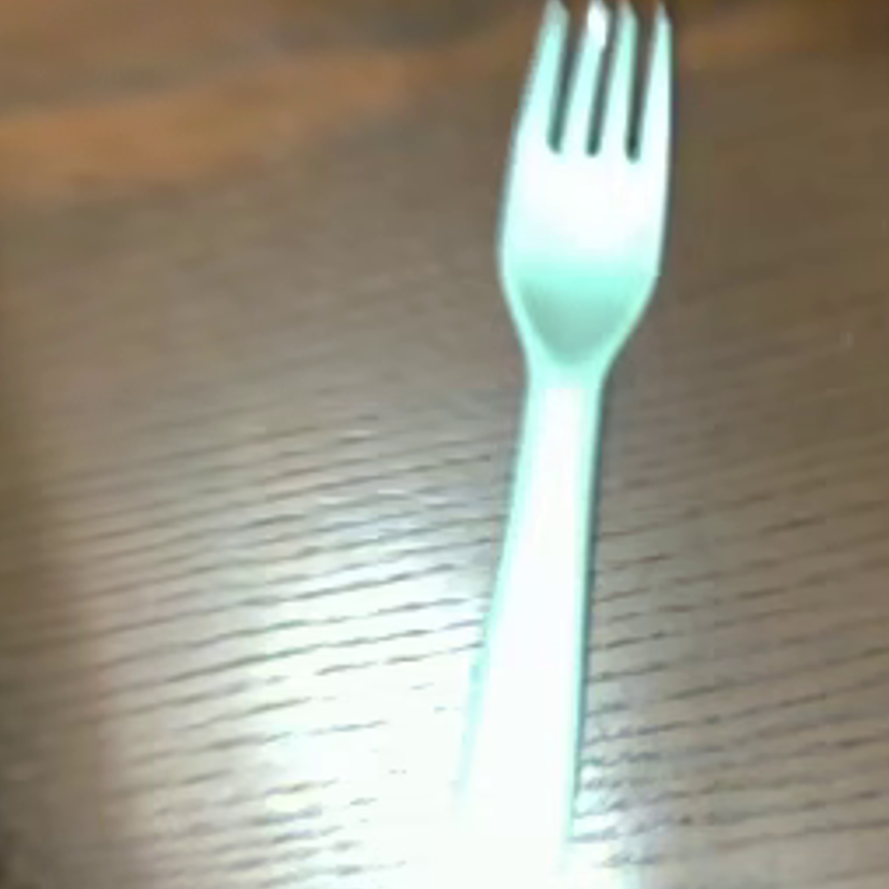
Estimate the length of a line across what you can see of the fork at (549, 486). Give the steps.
Actual size ~ 15.6 cm
Opposite edges: (504, 852), (611, 1)
Size in the image = sqrt((611 - 504)**2 + (852 - 1)**2) = 858 px
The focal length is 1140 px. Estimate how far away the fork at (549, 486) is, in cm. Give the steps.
Distance from the camera = focal length * actual size / size in the image = 1140 * 15.6 / 858 = 20.7 cm
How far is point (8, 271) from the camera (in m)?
0.202
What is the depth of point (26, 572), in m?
0.214
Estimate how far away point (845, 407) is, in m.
0.191
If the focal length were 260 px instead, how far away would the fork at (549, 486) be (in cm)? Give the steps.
Distance from the camera = focal length * actual size / size in the image = 260 * 15.6 / 858 = 4.7 cm
